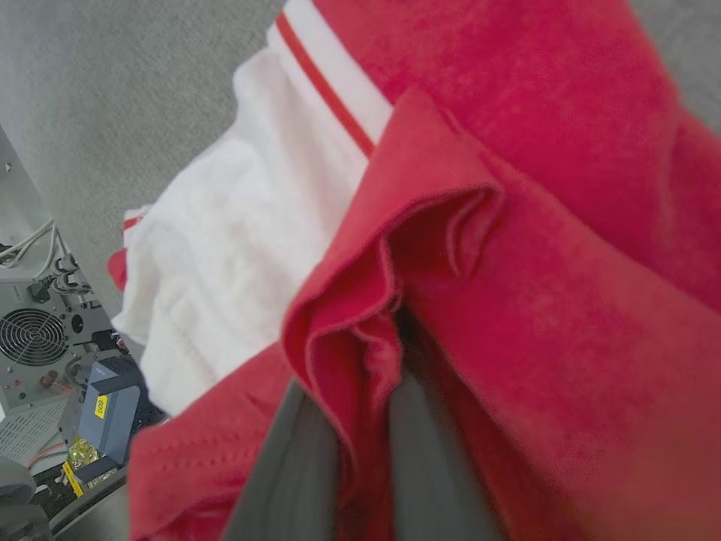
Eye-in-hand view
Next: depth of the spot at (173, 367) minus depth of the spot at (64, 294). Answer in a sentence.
I'd say -53.3 centimeters.
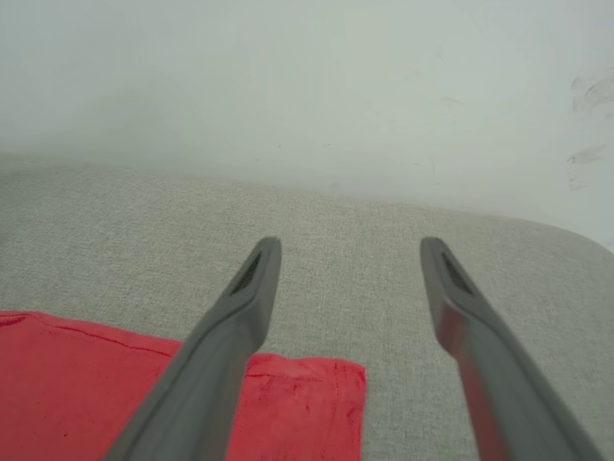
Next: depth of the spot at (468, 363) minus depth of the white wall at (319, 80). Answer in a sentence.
I'd say -40.0 centimeters.
